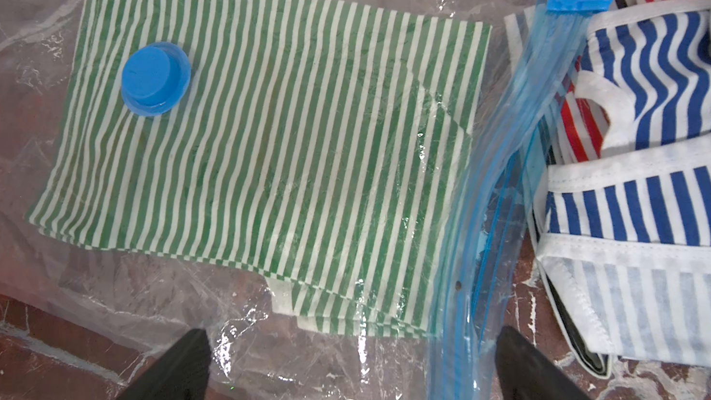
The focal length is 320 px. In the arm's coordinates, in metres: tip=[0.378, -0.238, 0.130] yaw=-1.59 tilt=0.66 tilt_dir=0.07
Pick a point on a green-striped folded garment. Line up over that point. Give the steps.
Green-striped folded garment: at (269, 136)
Going straight down, the gripper lands at: (361, 280)
Offset right in the picture: about -0.064 m
Offset up in the picture: about 0.091 m
Picture right, in the arm's axes = (cos(yaw), sin(yaw)) = (cos(-1.59), sin(-1.59)) = (-0.019, -1.000)
Picture up, in the arm's axes = (-sin(yaw), cos(yaw)) = (1.000, -0.019)
Move = offset right * picture right + offset up * picture up = -0.064 * (-0.019, -1.000) + 0.091 * (1.000, -0.019) = (0.092, 0.062) m
New position = tip + move = (0.378, -0.238) + (0.092, 0.062) = (0.470, -0.176) m
Distance to move = sqrt(0.092^2 + 0.062^2) = 0.111 m
Lined up already (within 0.02 m)? 0.111 >= 0.02, so no
